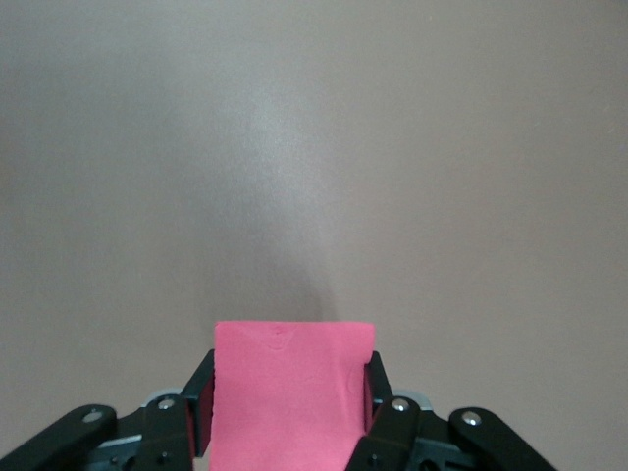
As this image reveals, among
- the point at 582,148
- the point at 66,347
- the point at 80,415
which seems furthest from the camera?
the point at 582,148

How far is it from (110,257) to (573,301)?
31.0 centimetres

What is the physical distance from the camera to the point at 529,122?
0.303 meters

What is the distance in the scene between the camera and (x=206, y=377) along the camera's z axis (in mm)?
135

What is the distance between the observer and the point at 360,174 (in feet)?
0.899

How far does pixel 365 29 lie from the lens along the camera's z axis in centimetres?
31.7

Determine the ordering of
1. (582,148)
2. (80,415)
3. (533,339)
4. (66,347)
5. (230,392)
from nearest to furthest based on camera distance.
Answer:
(80,415) → (230,392) → (66,347) → (533,339) → (582,148)

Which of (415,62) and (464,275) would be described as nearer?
(464,275)

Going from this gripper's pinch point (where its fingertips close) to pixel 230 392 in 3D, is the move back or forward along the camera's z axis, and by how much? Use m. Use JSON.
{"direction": "back", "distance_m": 0.026}

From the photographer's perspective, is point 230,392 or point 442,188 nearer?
point 230,392

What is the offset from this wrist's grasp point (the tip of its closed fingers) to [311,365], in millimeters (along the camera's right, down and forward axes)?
(8, -15, -22)

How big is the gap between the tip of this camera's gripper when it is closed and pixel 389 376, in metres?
0.091

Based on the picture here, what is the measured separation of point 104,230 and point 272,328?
16.1 cm

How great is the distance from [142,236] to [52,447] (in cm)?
16.7

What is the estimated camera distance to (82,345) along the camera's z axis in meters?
0.222

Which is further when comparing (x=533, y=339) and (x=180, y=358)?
(x=533, y=339)

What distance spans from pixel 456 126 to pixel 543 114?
0.254ft

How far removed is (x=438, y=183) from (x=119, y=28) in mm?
272

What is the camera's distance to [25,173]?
250mm

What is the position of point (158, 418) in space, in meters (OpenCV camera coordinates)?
(-0.045, 0.051, 0.107)

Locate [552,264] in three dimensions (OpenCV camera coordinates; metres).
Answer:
(0.167, 0.018, 0.267)

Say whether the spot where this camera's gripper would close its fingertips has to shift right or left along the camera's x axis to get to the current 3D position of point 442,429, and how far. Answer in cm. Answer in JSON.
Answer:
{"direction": "right", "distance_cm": 4.7}

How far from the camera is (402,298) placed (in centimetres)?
24.9

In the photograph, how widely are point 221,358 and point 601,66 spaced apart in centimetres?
39.4

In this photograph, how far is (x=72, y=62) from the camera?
0.280 meters

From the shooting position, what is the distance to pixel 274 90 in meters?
0.289

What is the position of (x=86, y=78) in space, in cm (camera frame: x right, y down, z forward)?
(-16.9, -11.9, 27.7)
